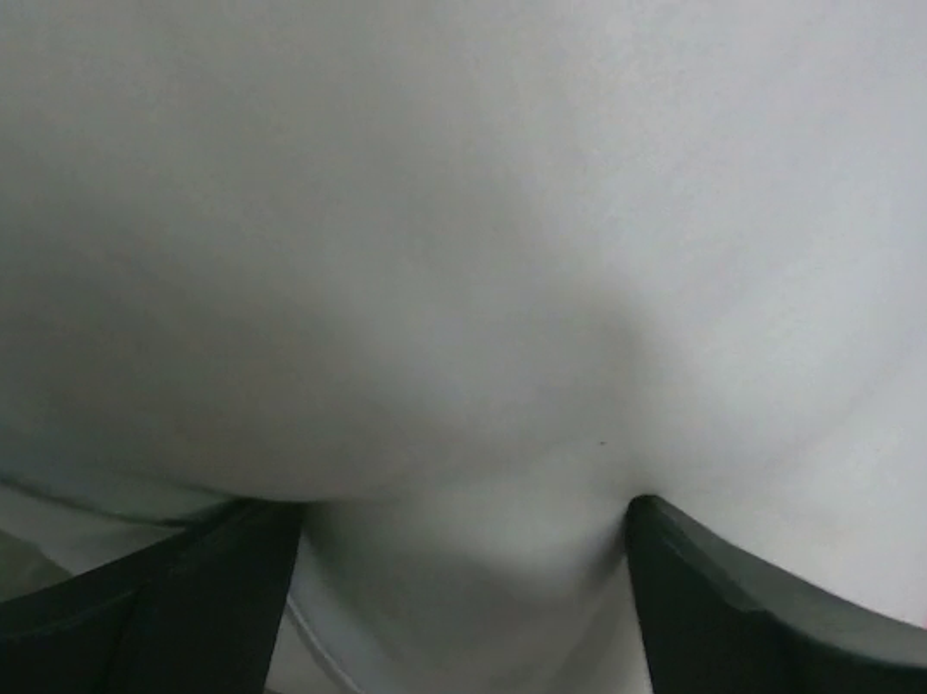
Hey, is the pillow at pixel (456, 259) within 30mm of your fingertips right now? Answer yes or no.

no

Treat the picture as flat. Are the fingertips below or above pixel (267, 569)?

above

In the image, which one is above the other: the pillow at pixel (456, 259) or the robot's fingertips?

the pillow at pixel (456, 259)

